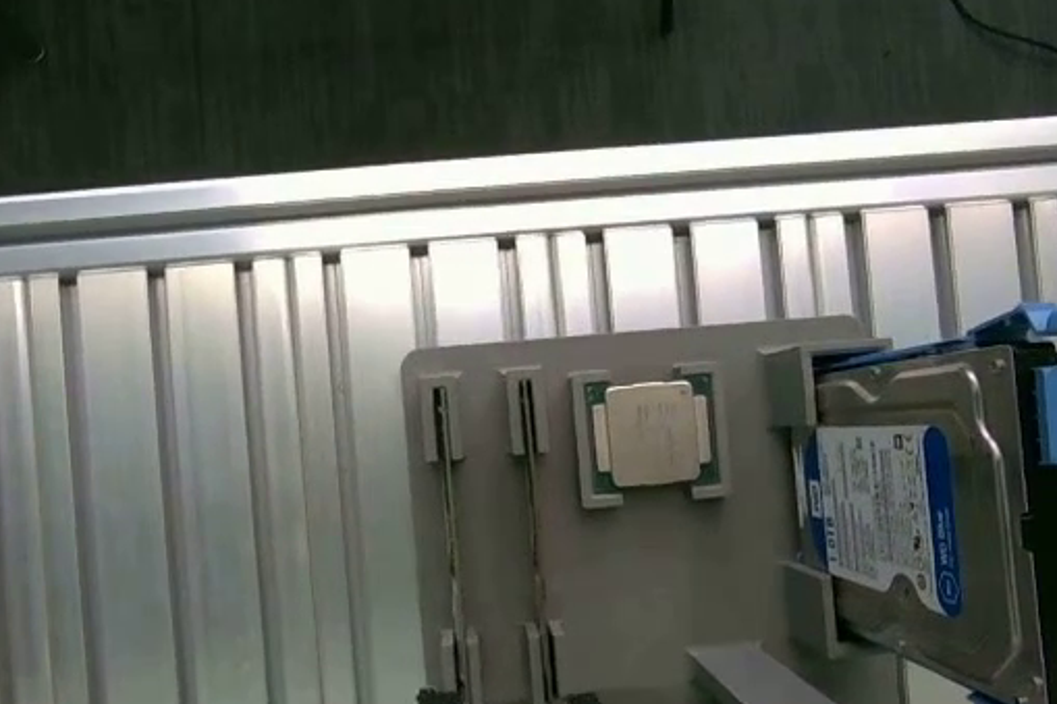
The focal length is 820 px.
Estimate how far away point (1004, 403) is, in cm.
22.1
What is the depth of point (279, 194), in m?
0.369
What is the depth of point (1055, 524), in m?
0.214
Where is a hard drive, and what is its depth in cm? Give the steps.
Pixel: (952, 518)
Endpoints: (953, 349), (965, 683)
Size in pixels = sqrt((965 - 953)^2 + (683 - 349)^2) = 334 px
True size ≈ 10.1 cm
Depth = focal length * true size / size in pixels = 820 * 10.1 / 334 = 24.8 cm
